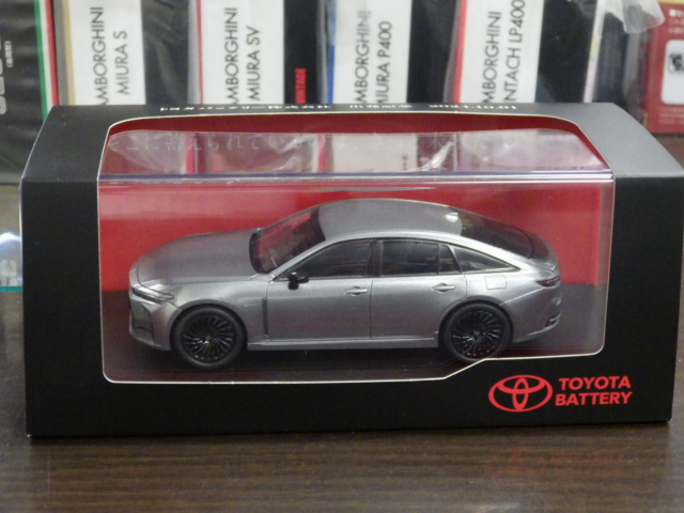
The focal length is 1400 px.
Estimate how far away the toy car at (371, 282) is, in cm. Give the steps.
Edge pixels: (128, 291), (560, 280)
Real size ≈ 11.7 cm
Apparent size = √((560 - 128)² + (291 - 280)²) = 432 px
Distance = focal length × real size / apparent size = 1400 × 11.7 / 432 = 37.9 cm
